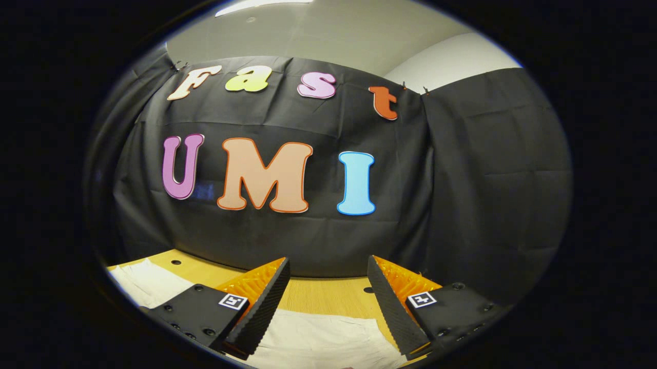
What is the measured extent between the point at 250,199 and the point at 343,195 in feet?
1.191

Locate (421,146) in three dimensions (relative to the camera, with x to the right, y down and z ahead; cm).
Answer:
(54.7, -28.6, 83.7)

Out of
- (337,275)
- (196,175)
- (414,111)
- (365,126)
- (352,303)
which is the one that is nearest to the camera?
(352,303)

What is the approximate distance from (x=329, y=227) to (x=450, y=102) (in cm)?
119.6

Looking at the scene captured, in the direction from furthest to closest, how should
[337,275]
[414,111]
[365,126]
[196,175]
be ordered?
[414,111]
[365,126]
[337,275]
[196,175]

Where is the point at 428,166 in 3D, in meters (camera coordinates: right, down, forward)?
(0.587, -0.150, 0.831)

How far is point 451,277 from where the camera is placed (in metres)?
0.509

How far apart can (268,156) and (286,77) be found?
50.7cm

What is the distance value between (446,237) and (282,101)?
43.46 inches

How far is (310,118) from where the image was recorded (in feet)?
2.155

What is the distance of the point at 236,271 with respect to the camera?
1.813ft

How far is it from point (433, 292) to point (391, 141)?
0.848 m

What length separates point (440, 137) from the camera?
831 millimetres

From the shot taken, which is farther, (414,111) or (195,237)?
(414,111)

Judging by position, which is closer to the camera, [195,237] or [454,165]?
[195,237]

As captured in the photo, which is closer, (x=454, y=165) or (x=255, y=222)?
(x=255, y=222)

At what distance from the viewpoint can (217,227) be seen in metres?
0.546

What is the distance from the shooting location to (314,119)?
66.1 centimetres

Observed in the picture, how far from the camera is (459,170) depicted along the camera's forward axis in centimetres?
68.2

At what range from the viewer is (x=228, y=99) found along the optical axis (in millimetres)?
533

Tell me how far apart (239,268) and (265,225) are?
0.922 ft

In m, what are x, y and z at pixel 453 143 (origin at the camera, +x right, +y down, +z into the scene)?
(0.742, -0.305, 0.736)

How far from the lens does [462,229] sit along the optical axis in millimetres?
584
